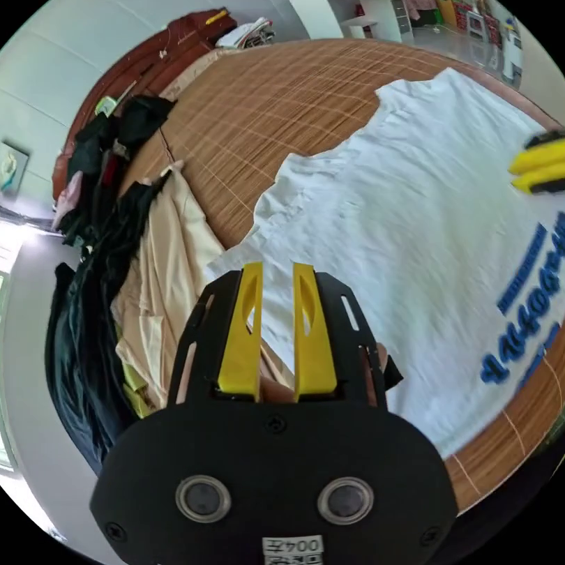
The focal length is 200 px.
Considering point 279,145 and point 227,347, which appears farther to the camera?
point 279,145

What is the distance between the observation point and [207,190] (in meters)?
0.376

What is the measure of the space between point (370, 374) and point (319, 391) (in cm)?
2.2

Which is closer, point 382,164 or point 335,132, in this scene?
point 382,164

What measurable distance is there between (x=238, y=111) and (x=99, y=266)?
21.85 inches

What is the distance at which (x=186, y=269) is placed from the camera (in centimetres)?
31.7

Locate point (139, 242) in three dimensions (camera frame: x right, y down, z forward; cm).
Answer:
(-31.3, -8.4, 35.5)

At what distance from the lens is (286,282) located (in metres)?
0.237

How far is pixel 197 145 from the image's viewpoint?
0.470m

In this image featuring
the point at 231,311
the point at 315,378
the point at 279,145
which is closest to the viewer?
the point at 315,378

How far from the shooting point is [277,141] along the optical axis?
0.323 metres

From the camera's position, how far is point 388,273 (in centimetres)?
19.6

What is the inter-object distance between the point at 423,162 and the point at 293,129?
0.818ft

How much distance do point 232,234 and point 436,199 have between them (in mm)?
301

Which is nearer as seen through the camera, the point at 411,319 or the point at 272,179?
the point at 411,319

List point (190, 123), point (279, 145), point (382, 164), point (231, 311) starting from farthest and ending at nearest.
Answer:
1. point (190, 123)
2. point (279, 145)
3. point (382, 164)
4. point (231, 311)

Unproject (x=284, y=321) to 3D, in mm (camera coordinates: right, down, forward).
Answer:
(3, 44, 221)

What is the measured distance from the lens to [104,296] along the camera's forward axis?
0.952 ft

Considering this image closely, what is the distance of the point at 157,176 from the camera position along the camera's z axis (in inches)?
20.48

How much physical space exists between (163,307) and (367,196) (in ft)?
1.167

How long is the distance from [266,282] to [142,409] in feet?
1.108

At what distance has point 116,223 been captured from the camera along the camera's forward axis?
0.454 metres

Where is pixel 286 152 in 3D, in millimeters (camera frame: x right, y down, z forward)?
(8, -232, 306)
